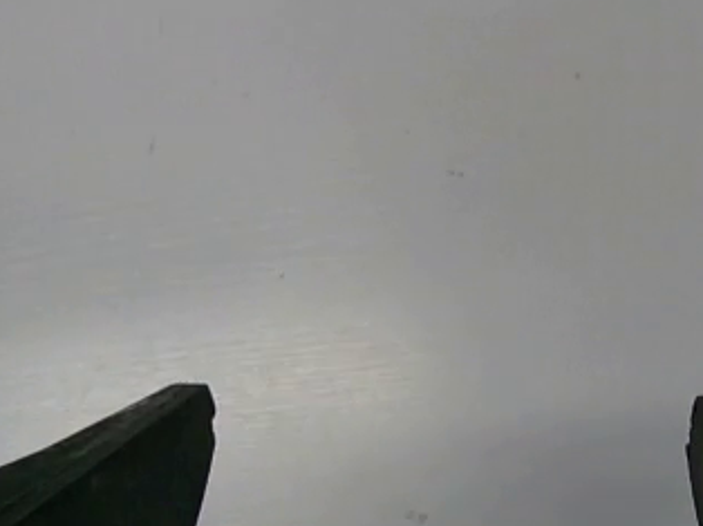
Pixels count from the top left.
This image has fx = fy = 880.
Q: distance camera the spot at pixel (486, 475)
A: I'd estimate 39.4 centimeters.
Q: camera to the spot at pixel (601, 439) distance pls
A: About 39.2 centimeters from the camera.
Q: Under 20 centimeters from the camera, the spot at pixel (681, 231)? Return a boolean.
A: False
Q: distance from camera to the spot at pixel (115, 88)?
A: Approximately 44.1 centimeters.
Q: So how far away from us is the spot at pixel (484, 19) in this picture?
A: Roughly 43.3 centimeters from the viewpoint.
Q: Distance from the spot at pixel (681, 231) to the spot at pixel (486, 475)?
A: 14.9 centimeters
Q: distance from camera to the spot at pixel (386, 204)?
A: 42.0 centimeters.
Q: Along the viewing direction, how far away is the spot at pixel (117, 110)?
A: Approximately 43.9 centimeters.
